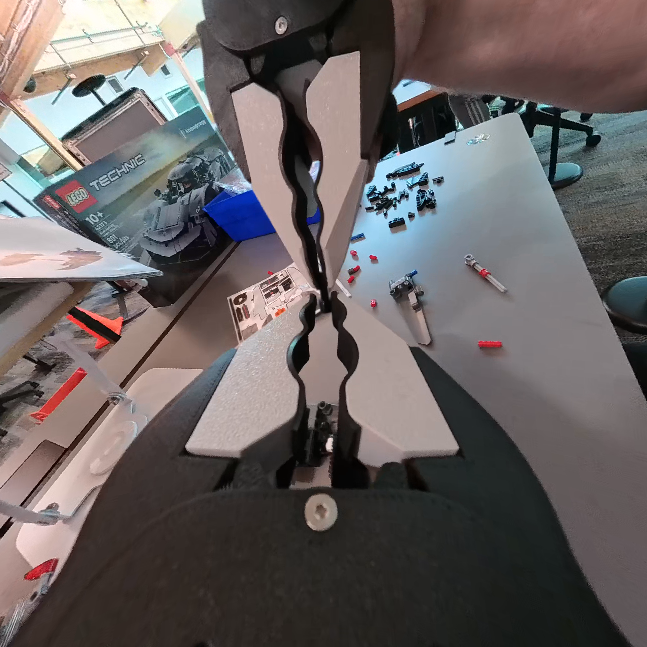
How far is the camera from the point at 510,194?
335mm

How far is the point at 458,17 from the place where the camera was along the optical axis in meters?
0.17

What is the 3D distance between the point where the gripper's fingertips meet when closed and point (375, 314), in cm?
15.8

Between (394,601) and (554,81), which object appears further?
(554,81)

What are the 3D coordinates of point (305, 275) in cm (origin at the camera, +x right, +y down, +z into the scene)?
(-1.0, -2.7, 15.3)

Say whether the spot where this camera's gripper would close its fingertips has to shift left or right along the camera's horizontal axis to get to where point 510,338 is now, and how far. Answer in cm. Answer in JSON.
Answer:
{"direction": "right", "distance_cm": 14.8}

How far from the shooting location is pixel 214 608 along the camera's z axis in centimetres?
3.9

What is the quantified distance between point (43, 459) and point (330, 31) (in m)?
0.59

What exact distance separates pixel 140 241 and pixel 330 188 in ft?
1.81

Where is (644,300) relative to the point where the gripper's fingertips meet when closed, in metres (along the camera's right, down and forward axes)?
(1.020, -0.058, 0.710)

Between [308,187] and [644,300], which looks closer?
[308,187]

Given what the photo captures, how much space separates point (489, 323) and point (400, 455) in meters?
0.21

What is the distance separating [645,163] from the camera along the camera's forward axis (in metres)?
1.28

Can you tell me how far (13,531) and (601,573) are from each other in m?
0.54

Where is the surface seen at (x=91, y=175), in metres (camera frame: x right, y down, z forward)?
(-0.400, -0.255, 0.468)

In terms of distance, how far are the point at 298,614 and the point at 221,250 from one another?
725 mm

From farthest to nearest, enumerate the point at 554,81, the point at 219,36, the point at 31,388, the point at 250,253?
the point at 31,388, the point at 250,253, the point at 554,81, the point at 219,36

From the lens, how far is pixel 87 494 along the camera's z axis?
29.4 cm

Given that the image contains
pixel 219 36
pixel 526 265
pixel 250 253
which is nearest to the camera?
pixel 219 36

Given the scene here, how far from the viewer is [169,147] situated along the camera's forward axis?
0.57m

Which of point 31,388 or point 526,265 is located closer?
point 526,265

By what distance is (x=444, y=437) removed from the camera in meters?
0.07

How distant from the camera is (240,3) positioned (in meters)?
0.12

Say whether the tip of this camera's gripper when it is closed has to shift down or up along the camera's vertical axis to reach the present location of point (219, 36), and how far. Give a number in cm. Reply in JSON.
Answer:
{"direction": "up", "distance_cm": 11.4}

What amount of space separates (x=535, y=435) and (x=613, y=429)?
0.122 feet

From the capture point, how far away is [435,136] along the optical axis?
166.8cm

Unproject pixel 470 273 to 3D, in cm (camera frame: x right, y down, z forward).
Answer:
(15.1, -5.1, 27.9)
